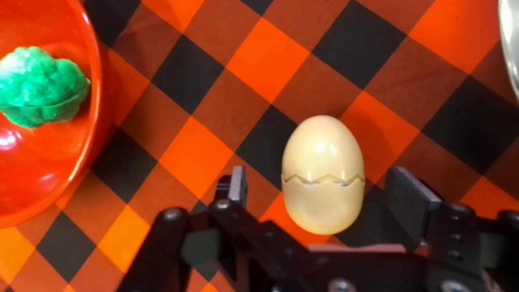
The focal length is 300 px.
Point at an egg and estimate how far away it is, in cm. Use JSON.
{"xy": [322, 157], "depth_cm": 15.1}
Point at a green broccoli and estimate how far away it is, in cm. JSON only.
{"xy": [40, 87], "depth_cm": 18.4}
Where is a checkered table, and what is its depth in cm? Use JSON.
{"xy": [269, 61], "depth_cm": 19.9}
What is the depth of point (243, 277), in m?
0.102
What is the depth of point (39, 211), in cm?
17.2
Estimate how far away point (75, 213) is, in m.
0.233
